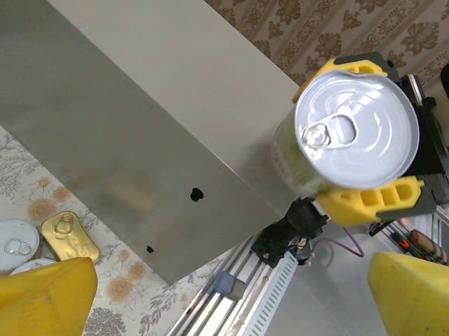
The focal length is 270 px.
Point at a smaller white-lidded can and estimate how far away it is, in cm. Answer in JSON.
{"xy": [19, 237], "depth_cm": 39.1}
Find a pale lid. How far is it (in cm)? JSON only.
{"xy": [358, 129], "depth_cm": 16.2}
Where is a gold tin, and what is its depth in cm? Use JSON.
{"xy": [67, 237], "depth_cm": 42.8}
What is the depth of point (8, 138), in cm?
51.0
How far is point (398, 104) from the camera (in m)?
0.167
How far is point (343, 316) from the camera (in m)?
0.642
